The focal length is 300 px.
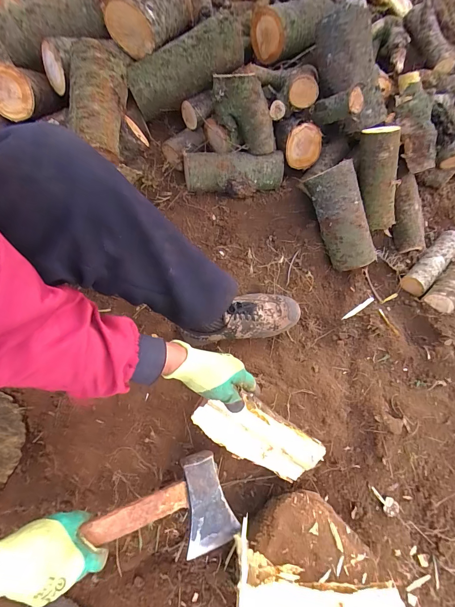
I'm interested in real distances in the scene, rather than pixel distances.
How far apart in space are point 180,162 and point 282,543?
34.55 inches

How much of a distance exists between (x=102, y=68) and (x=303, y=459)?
2.911 feet

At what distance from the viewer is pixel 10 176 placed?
27.6 cm

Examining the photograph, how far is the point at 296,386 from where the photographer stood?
62.9 centimetres

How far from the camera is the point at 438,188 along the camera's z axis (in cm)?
90.7

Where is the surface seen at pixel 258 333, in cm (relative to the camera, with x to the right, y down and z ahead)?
(7.0, 6.7, 68.9)

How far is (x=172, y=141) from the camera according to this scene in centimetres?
81.4

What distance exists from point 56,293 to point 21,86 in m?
0.697

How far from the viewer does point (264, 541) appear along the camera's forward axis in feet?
1.660

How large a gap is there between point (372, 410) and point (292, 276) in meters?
0.355

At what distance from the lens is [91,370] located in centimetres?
36.9

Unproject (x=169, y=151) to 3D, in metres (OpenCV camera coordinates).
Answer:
(-0.159, -0.417, 0.835)

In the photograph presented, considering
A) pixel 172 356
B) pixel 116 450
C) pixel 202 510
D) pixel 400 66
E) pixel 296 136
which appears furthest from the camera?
pixel 400 66

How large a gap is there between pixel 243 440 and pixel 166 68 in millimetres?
827

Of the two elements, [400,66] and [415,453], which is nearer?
[415,453]

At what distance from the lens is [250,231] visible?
0.825 m

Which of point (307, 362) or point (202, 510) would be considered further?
point (307, 362)

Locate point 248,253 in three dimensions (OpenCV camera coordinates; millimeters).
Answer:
(55, -129, 784)

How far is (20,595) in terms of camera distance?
40.0 centimetres

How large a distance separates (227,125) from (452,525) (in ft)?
3.362

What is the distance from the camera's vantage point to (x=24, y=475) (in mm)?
605

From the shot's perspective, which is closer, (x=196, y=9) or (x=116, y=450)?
(x=116, y=450)

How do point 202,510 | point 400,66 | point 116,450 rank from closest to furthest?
point 202,510 < point 116,450 < point 400,66
